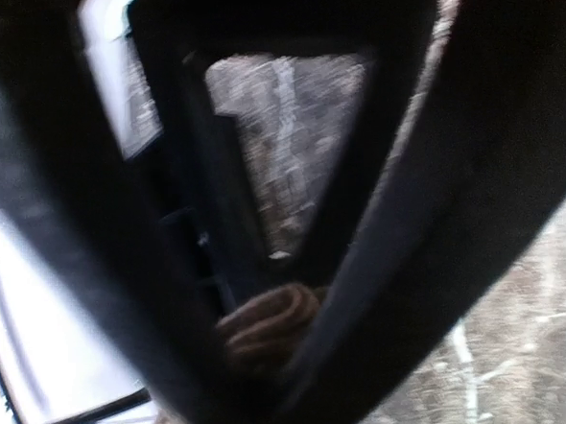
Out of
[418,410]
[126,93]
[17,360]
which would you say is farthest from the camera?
[126,93]

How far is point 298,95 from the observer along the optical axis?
0.311 meters

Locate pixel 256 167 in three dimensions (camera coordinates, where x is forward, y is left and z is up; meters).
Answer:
(0.360, 0.029, 0.049)

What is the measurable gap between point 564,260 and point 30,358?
632 mm

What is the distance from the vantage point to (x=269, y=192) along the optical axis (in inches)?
13.87

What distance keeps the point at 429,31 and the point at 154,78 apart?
62 millimetres

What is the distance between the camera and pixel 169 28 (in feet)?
0.203

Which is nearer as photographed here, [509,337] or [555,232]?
[555,232]

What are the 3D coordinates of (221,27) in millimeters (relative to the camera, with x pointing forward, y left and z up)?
(62, 13, 39)

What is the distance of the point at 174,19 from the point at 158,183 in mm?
377

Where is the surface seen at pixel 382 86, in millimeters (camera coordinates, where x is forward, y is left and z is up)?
(63, -21, 26)

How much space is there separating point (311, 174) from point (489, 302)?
198 mm

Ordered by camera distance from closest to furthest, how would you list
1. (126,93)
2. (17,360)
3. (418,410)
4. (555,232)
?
(555,232), (418,410), (17,360), (126,93)

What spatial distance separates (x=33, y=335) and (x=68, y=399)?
112 millimetres

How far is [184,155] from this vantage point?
0.069m

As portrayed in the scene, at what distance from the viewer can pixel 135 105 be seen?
53.4 cm

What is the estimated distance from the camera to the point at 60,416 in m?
0.347

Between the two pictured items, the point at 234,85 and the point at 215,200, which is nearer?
the point at 215,200

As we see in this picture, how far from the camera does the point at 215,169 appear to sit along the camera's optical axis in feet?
0.235

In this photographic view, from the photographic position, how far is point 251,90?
349 mm

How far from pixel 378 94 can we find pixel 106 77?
66.2 cm

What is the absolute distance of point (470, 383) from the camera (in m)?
0.230

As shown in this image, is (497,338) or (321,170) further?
(321,170)
